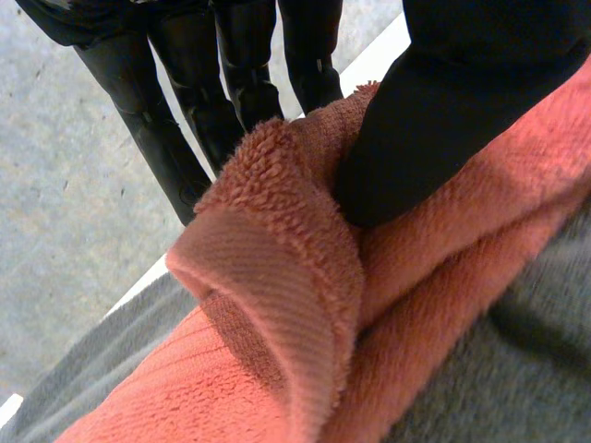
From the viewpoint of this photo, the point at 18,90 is 42.2 cm away.
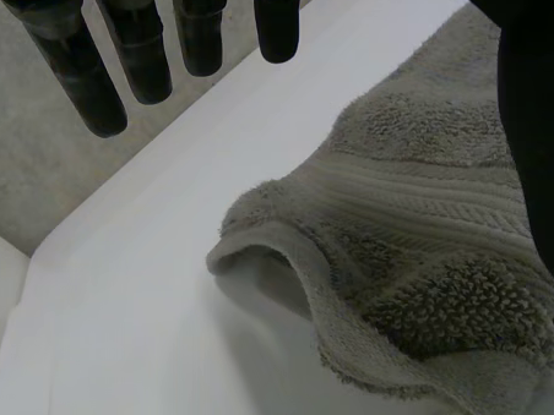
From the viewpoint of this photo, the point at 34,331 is 41.2 cm away.
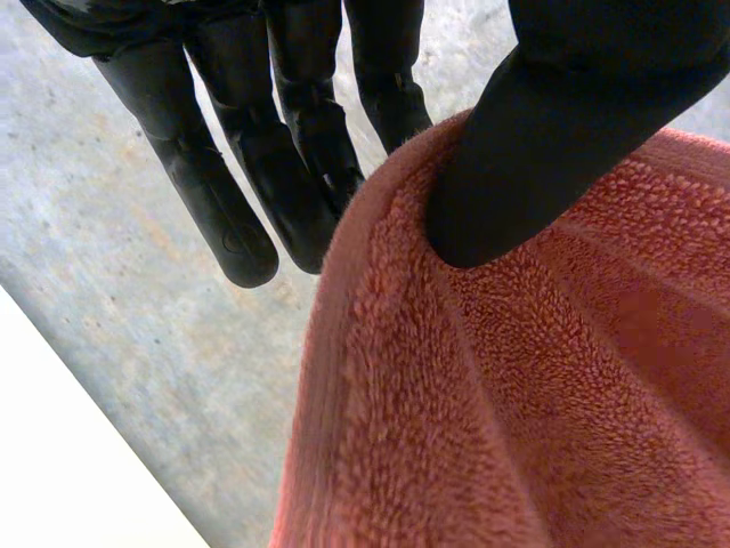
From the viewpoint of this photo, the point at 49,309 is 66.6 cm away.
